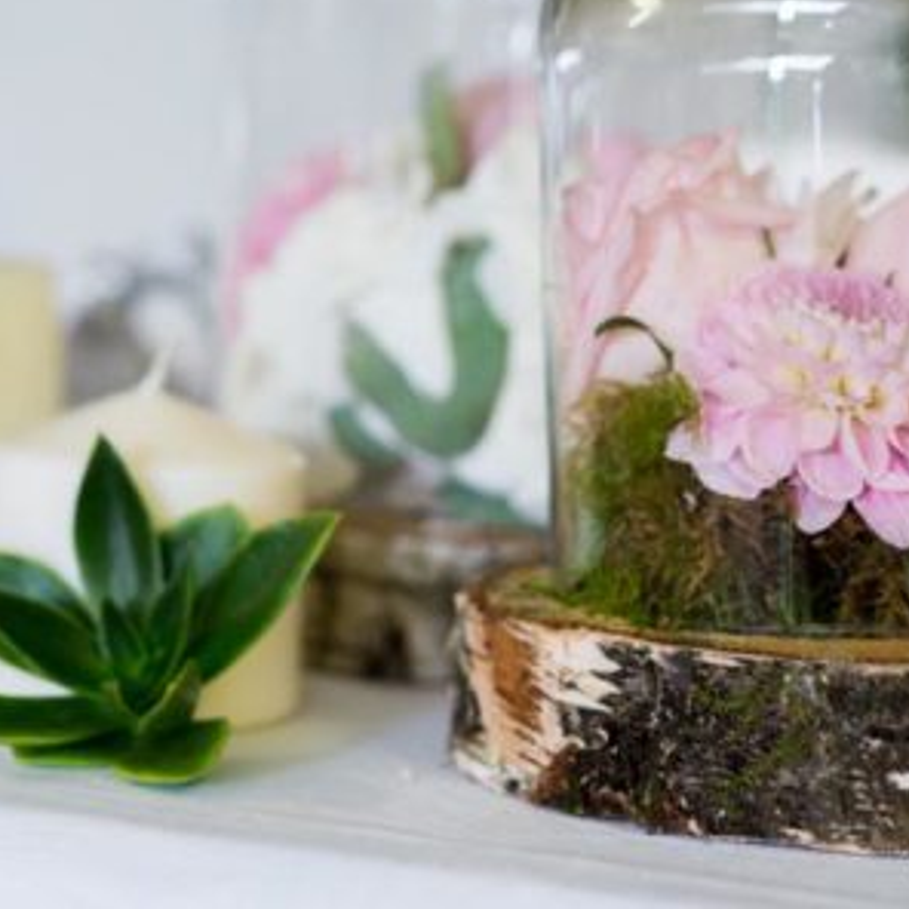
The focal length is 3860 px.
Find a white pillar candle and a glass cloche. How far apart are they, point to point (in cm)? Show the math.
White pillar candle: pixel (173, 489), depth: about 104.3 cm
Glass cloche: pixel (846, 210), depth: about 95.9 cm
Offset in the image plane: about 18.6 cm
Depth offset = 104.3 - 95.9 = 8.4 cm
Total distance = sqrt(offset in the image plane^2 + depth offset^2) = sqrt(18.6^2 + 8.4^2) = 20.4 cm
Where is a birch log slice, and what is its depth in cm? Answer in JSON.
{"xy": [876, 726], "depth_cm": 90.7}
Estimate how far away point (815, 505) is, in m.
0.929
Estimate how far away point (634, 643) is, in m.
0.933
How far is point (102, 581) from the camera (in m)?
1.016
